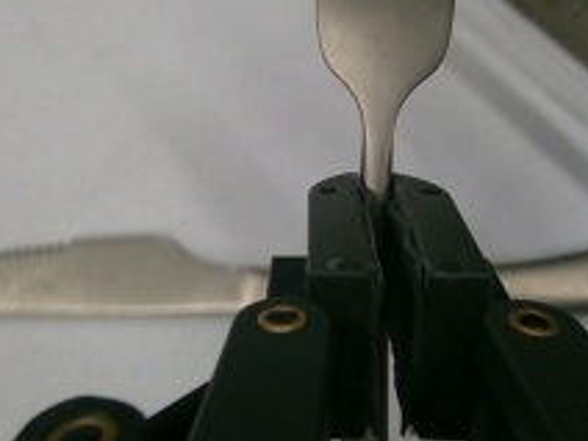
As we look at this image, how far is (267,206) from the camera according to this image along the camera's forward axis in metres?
0.17

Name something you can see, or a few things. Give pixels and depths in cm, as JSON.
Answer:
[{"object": "serrated steel knife", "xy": [142, 273], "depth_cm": 16.2}]

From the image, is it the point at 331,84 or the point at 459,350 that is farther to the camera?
the point at 331,84

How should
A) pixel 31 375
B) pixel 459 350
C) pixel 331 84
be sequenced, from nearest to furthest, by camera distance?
pixel 459 350 < pixel 31 375 < pixel 331 84

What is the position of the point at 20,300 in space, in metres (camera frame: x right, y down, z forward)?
(-0.072, 0.021, 0.162)

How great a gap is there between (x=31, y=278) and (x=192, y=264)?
0.04 m

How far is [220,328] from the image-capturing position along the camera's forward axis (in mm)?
158

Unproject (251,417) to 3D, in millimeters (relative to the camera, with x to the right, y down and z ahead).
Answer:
(-4, 18, 56)

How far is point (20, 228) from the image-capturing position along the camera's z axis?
16.9 centimetres

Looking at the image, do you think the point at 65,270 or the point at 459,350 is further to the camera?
the point at 65,270

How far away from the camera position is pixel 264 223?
0.17 m

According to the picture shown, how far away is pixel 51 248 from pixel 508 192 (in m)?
0.13

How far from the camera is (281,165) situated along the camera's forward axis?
171 millimetres

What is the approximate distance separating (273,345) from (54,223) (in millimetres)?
122

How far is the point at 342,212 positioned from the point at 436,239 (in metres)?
0.02

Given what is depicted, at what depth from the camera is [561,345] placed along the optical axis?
66 millimetres

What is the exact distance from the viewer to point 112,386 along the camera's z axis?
0.15 meters

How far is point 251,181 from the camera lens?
170mm
